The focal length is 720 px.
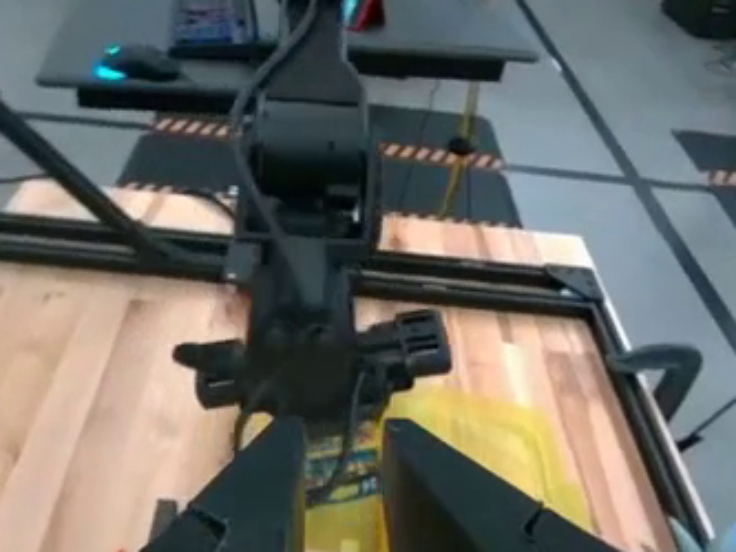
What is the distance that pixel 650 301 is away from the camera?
8.045 feet

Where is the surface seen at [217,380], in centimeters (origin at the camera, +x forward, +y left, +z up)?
(50.3, 10.9, -7.5)

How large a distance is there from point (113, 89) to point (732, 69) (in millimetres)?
4308

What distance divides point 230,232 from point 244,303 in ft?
0.453

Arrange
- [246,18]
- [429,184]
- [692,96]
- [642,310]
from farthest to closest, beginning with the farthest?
[692,96] > [429,184] > [642,310] > [246,18]

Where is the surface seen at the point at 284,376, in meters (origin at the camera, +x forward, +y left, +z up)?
(0.398, 0.048, -0.057)

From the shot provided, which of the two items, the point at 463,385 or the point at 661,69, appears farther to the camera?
the point at 661,69

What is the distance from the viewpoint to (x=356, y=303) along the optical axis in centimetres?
83.8

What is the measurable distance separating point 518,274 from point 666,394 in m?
0.214

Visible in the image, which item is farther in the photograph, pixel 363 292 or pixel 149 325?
pixel 363 292

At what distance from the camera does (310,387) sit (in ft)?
1.337

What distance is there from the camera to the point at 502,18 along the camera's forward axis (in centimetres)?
132.2

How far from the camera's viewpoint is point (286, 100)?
1.345 feet

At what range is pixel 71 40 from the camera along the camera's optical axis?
1.183 metres

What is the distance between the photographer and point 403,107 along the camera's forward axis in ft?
10.716

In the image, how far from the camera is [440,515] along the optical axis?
0.076 meters

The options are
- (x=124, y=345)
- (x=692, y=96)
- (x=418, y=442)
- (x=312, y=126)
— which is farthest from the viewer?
(x=692, y=96)

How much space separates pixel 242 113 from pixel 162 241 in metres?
0.438

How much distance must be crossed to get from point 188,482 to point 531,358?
402mm

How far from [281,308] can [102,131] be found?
9.010 feet

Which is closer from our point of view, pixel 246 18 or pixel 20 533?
pixel 20 533

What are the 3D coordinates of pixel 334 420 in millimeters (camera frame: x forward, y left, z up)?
(431, 21, -88)

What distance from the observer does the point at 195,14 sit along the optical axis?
1.288m
